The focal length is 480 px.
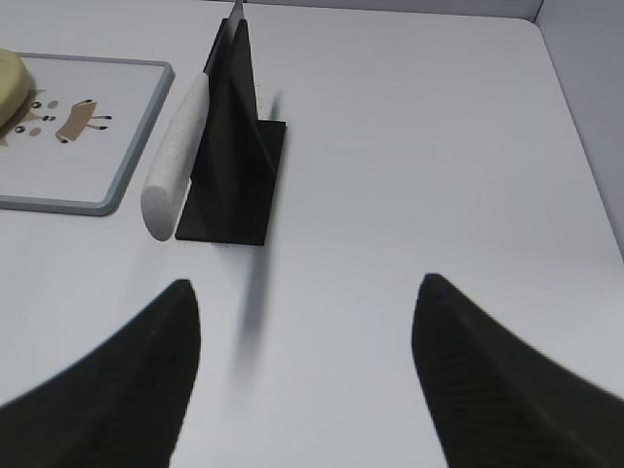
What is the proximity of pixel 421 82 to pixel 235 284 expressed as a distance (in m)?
0.324

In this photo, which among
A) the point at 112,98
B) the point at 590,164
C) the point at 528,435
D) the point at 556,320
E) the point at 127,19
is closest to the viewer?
the point at 528,435

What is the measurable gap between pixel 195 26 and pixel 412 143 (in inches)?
12.86

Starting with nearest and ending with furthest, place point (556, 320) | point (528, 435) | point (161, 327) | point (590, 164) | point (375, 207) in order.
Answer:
point (528, 435)
point (161, 327)
point (556, 320)
point (375, 207)
point (590, 164)

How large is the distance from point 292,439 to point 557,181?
13.34 inches

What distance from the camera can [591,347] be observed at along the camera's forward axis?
0.365 meters

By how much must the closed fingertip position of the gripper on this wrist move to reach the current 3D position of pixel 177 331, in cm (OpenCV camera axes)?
(-2.7, -0.1, -2.1)

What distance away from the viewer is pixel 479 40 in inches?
23.75

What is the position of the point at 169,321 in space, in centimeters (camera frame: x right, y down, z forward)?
(-2.9, 2.1, 9.6)

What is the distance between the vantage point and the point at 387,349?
1.187 ft

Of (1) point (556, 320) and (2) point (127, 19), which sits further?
(2) point (127, 19)

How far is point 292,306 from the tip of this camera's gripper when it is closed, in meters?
0.266

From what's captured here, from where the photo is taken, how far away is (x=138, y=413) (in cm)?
8.1

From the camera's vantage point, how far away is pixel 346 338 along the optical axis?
0.366 metres

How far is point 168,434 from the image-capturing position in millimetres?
97

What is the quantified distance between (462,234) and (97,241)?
32.0 centimetres

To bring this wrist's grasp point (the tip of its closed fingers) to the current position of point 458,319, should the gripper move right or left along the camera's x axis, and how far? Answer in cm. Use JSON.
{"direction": "right", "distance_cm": 3.0}

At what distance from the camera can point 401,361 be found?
1.169 ft

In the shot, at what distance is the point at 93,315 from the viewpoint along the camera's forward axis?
376 millimetres

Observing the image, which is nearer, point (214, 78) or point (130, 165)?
point (214, 78)

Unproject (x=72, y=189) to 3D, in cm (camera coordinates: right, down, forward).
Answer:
(-22.2, -2.4, 44.4)

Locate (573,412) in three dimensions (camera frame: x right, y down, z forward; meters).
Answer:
(0.035, 0.027, 0.065)

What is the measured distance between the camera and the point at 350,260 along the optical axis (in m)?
0.408

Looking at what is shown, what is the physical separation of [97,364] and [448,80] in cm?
54.4

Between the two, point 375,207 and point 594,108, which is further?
point 594,108

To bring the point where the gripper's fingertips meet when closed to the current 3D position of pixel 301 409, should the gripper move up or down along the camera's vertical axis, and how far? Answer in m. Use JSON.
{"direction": "down", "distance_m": 0.110}

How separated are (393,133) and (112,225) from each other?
0.949 feet
